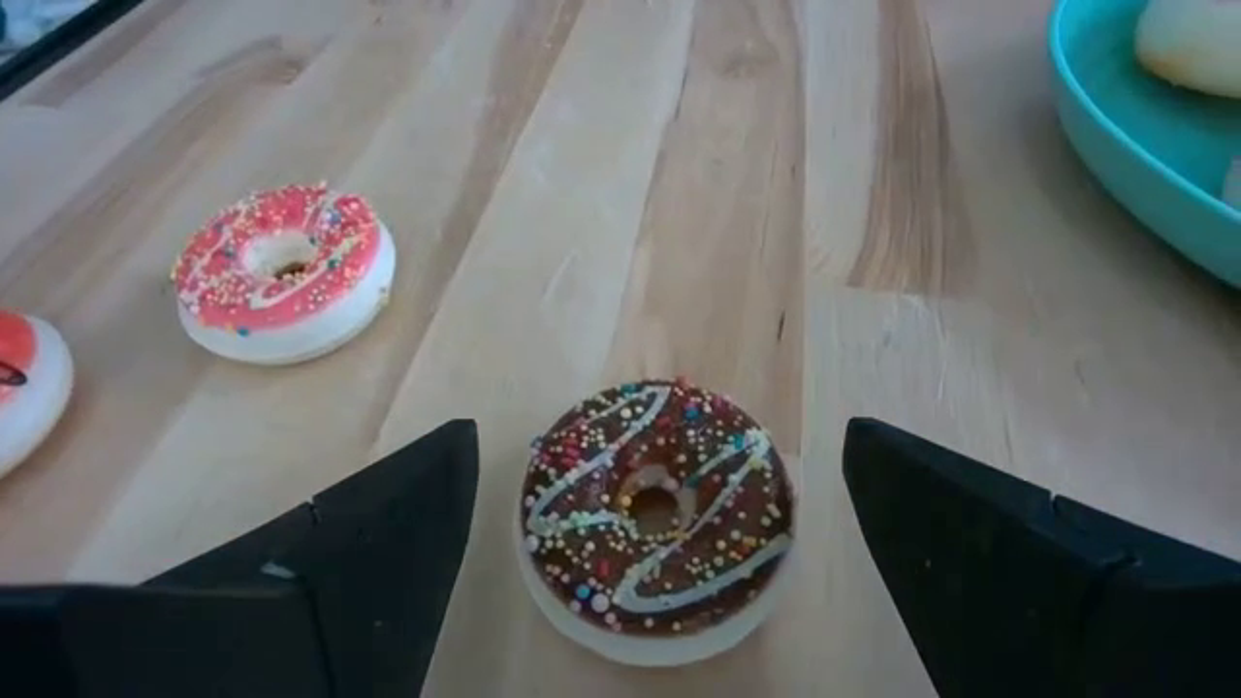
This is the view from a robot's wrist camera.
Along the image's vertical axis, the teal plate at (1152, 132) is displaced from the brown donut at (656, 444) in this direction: up.
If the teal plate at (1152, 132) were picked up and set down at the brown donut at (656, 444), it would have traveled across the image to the left.
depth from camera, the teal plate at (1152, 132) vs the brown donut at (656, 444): farther
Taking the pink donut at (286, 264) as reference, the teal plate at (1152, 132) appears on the right side in the photo.
